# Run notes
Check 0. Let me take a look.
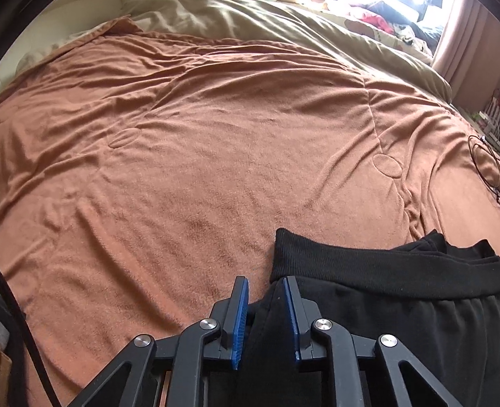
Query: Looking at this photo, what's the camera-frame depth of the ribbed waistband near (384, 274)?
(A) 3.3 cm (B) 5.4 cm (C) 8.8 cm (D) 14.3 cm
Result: D
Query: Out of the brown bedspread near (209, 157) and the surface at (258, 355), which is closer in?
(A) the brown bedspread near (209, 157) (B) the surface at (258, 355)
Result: B
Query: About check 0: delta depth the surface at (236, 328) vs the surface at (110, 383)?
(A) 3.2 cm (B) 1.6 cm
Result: A
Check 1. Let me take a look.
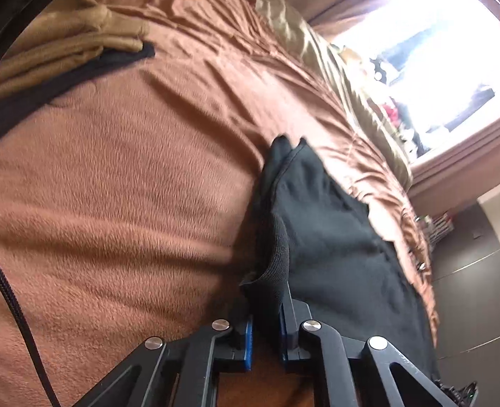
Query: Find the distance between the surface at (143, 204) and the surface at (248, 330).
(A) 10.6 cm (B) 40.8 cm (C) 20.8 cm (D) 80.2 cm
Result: A
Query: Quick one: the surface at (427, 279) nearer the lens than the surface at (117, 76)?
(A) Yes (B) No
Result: B
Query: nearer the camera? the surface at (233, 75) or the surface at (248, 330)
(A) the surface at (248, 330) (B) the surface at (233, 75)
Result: A
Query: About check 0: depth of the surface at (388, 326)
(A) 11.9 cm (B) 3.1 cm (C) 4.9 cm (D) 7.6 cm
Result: A
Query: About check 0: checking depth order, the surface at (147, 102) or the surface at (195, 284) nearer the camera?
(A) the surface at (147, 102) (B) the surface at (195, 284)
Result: B
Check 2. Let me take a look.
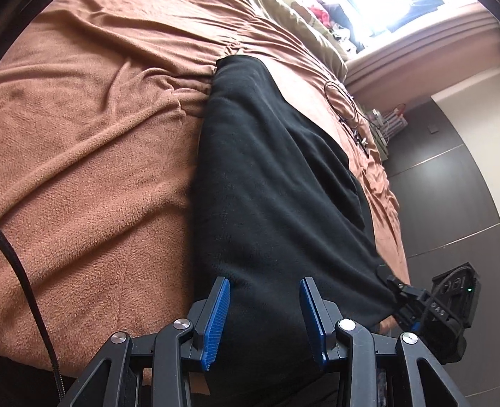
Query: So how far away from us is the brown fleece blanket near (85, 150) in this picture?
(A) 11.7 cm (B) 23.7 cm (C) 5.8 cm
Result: A
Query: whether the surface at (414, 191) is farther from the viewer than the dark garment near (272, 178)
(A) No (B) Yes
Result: B
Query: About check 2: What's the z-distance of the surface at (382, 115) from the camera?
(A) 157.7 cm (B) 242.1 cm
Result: A
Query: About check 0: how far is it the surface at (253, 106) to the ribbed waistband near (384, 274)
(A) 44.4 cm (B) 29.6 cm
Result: B
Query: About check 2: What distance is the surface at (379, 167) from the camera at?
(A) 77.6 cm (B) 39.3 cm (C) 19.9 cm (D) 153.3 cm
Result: A
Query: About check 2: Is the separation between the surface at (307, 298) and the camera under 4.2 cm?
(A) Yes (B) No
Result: B
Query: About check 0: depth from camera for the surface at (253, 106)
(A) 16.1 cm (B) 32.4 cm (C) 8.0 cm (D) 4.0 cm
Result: B
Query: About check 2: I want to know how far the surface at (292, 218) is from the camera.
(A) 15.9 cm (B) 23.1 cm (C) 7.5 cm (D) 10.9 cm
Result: A
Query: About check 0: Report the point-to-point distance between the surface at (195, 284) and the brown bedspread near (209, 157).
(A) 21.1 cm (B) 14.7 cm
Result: B
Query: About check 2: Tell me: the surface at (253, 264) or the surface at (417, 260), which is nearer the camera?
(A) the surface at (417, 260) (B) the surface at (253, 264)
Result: B
